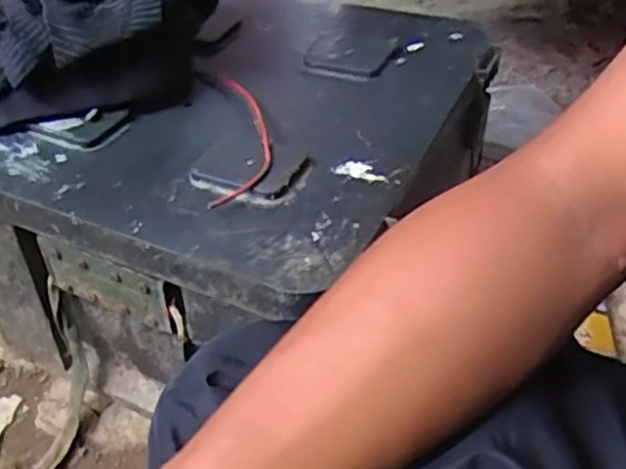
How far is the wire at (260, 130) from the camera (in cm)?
50.1
